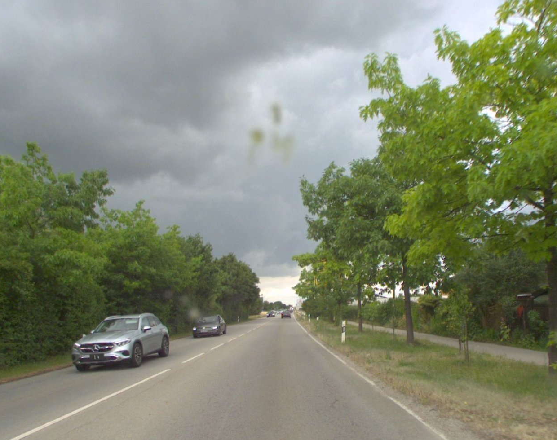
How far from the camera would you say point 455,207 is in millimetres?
8256

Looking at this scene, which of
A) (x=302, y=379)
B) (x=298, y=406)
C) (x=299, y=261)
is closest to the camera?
(x=298, y=406)

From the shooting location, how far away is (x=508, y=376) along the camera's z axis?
7822mm

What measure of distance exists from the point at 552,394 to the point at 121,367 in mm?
10449

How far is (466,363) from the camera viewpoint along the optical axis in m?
9.67

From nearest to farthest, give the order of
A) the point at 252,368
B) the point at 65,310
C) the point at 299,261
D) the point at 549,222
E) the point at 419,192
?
1. the point at 419,192
2. the point at 549,222
3. the point at 252,368
4. the point at 65,310
5. the point at 299,261

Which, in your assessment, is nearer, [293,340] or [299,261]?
[293,340]

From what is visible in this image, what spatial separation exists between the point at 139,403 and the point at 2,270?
10188mm

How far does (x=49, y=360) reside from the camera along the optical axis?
1478cm

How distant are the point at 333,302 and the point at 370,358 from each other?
28.1 meters

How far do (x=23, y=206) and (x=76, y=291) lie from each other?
4.95 m

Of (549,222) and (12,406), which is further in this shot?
(549,222)

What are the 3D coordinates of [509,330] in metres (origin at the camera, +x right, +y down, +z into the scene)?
(9.52, 4.54, 17.82)

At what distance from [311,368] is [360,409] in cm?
441

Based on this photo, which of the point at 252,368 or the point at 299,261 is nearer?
the point at 252,368

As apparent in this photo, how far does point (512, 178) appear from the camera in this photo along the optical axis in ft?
19.7

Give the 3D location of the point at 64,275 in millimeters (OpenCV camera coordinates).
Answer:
(-8049, 2049, 15973)

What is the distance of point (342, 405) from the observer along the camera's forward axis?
642 cm

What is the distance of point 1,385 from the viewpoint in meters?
9.47

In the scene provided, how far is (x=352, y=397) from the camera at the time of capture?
22.8ft

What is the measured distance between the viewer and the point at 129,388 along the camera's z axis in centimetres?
808

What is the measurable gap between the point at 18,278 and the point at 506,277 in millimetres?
19510

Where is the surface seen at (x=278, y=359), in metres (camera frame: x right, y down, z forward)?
(-0.02, 4.07, 12.37)
